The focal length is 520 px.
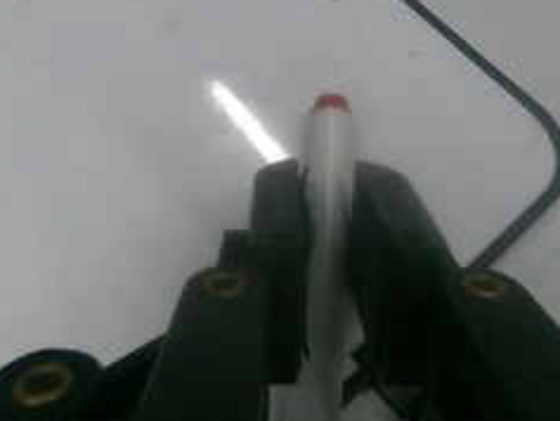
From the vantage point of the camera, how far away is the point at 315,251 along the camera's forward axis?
0.095 m

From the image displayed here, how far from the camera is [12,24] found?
0.429ft

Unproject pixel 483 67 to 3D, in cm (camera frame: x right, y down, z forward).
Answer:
(5.6, -3.9, 13.9)

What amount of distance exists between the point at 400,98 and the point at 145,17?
0.071 metres

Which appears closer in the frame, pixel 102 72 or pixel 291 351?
pixel 291 351

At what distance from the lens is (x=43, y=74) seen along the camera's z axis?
12.6 centimetres

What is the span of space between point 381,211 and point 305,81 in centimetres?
6.0

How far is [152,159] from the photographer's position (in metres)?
0.120

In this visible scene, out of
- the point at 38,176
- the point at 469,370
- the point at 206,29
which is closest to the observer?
the point at 469,370

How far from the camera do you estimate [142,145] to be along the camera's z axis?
121 millimetres

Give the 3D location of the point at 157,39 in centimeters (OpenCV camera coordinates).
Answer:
(-3.2, -4.5, 13.3)

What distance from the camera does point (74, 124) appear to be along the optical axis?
12.1 centimetres

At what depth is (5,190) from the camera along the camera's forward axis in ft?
0.372

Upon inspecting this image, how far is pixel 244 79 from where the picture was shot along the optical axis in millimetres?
131

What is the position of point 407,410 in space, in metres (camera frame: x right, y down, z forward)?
(0.025, 0.040, 0.103)

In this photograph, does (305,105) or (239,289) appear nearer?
(239,289)

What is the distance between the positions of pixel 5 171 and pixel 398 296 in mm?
91

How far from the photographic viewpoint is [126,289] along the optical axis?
0.108 meters

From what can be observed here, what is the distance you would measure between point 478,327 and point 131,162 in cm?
8.5

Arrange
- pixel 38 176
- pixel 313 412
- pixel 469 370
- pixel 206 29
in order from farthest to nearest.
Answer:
pixel 206 29 > pixel 38 176 > pixel 313 412 > pixel 469 370

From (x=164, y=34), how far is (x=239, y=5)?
2.3 centimetres

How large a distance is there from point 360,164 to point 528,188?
5.4 cm

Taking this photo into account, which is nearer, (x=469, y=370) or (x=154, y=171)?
(x=469, y=370)
